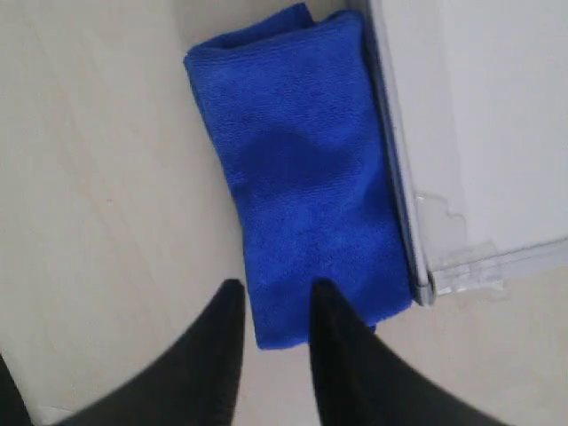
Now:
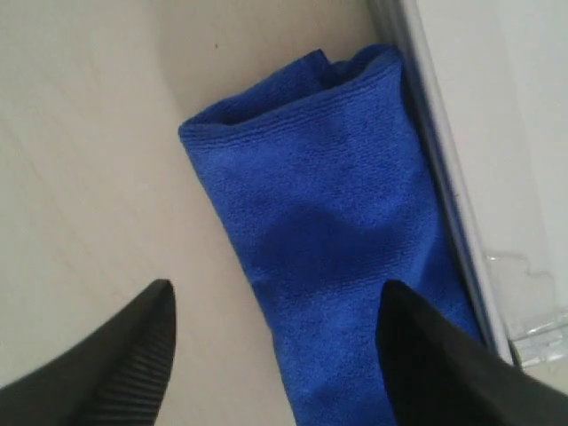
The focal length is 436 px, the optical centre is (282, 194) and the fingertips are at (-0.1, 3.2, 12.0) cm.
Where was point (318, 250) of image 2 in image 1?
[287, 161]
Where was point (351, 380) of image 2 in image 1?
[301, 277]
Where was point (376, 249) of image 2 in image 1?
[332, 165]
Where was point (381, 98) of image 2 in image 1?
[345, 40]
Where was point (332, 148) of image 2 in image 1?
[305, 76]
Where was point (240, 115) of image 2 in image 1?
[237, 44]
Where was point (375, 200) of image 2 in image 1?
[335, 125]
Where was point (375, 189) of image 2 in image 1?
[335, 115]
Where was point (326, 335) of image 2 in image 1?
[286, 233]
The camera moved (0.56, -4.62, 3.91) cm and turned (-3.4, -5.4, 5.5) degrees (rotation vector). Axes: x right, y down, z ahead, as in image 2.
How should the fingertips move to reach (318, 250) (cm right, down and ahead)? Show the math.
In image 1: (287, 161)
Lens distortion: small
With the camera's turn undone = (287, 161) rotated by (3.4, 5.4, -5.5) degrees = (324, 132)
Disparity in y = 132 − 250 = -118 px
Pixels from centre = 132 − 194 = -62 px
Depth = (focal length × move down − pixels from centre × move ahead) / disparity = (436 × (-4.62) − (-62) × 3.91) / (-118) = (-2014.32 − (-242.42)) / (-118) = -1771.9 / (-118) = 15.0 cm
Right of the camera = (x − centre x) × depth / focal length = (318 − 282) × 15.0 / 436 = 1.2 cm
Down from the camera = (y − centre y) × depth / focal length = (250 − 194) × 15.0 / 436 = 1.9 cm
Offset = (right, down, depth) − fingertips = (1.2, 1.9, 15.0) − (-0.1, 3.2, 12.0) = (1.3, -1.3, 3.0) cm
Would closing now pinch that exact spot? no
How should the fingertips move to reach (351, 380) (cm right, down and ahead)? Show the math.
In image 1: (301, 277)
Lens distortion: small
With the camera's turn undone = (301, 277) rotated by (3.4, 5.4, -5.5) degrees = (349, 247)
Disparity in y = 247 − 380 = -133 px
Pixels from centre = 247 − 194 = 53 px
Depth = (focal length × move down − pixels from centre × move ahead) / disparity = (436 × (-4.62) − 53 × 3.91) / (-133) = (-2014.32 − 207.23) / (-133) = -2221.55 / (-133) = 16.7 cm
Right of the camera = (x − centre x) × depth / focal length = (351 − 282) × 16.7 / 436 = 2.6 cm
Down from the camera = (y − centre y) × depth / focal length = (380 − 194) × 16.7 / 436 = 7.1 cm
Offset = (right, down, depth) − fingertips = (2.6, 7.1, 16.7) − (-0.1, 3.2, 12.0) = (2.7, 3.9, 4.7) cm
Would closing now pinch that exact spot? no
